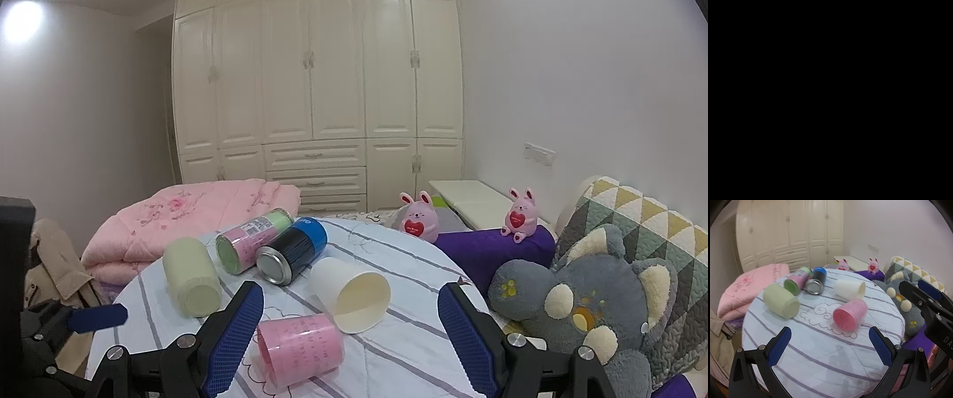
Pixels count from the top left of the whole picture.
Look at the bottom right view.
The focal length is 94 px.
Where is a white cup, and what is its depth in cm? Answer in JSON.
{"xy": [849, 290], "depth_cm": 25.9}
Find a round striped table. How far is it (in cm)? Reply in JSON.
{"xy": [816, 352], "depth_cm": 17.1}
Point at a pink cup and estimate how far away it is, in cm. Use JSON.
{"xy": [849, 314], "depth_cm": 18.3}
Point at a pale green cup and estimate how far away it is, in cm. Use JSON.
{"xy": [781, 301], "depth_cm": 21.2}
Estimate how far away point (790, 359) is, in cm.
15.2
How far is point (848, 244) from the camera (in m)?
1.735
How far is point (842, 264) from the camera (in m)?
0.690
